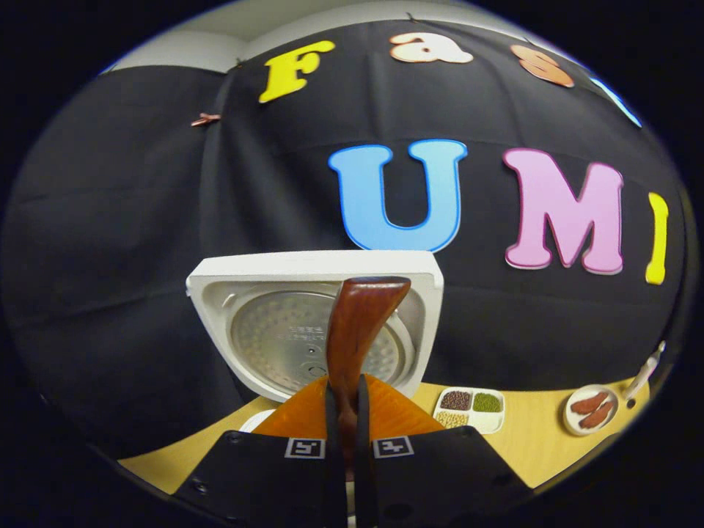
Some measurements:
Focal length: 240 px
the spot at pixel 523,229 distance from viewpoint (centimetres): 41
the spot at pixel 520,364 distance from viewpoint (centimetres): 45
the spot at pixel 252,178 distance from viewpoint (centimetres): 54
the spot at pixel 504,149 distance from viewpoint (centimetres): 38
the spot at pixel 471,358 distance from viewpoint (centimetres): 52
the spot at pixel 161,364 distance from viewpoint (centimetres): 64
